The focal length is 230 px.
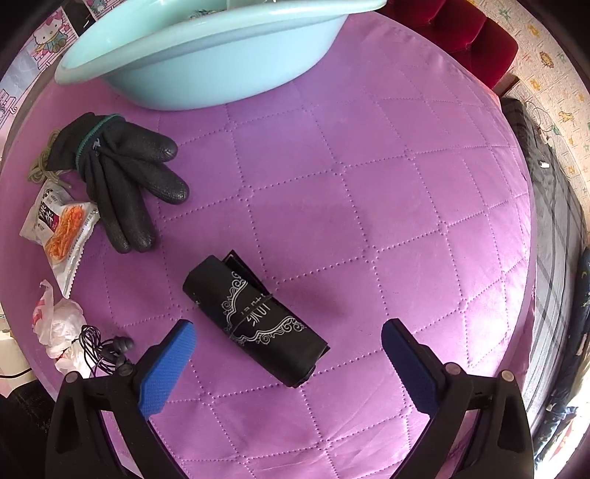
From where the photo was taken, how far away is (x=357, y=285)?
0.128m

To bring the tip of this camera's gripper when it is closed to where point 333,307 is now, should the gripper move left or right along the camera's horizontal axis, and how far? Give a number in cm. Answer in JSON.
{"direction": "right", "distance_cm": 2.3}

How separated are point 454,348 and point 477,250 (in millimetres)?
76

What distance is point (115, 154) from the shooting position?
4.36 inches

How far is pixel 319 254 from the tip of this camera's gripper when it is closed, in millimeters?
40

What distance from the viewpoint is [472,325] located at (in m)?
0.126

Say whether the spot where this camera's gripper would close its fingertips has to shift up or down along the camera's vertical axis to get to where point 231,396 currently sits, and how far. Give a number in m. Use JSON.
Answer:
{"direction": "down", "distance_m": 0.051}

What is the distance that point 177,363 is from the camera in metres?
0.086

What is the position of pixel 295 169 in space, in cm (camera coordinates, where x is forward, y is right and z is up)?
(13.7, 0.3, 5.5)

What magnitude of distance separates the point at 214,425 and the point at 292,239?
0.136 m

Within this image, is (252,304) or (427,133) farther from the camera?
(427,133)

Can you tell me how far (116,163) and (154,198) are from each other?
0.041 metres

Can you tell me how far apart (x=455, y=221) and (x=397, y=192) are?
0.175 feet

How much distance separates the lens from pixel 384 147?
141 millimetres

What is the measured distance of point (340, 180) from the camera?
0.137 meters

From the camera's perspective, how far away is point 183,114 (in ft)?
0.469

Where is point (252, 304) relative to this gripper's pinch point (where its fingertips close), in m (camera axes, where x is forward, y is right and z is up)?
(-0.024, -0.020, 0.013)

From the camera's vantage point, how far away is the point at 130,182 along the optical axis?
11.8 centimetres

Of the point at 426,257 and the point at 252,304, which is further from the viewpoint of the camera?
the point at 426,257

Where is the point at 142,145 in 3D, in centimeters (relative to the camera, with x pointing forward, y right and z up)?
(11.0, -9.6, 7.1)

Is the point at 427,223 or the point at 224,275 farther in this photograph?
the point at 427,223

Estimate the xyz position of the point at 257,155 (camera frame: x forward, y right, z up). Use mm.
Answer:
(139, -22, 66)

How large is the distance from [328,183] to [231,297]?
8.9 centimetres

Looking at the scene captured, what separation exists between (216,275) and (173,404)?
10.4cm

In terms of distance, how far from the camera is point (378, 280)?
0.129m
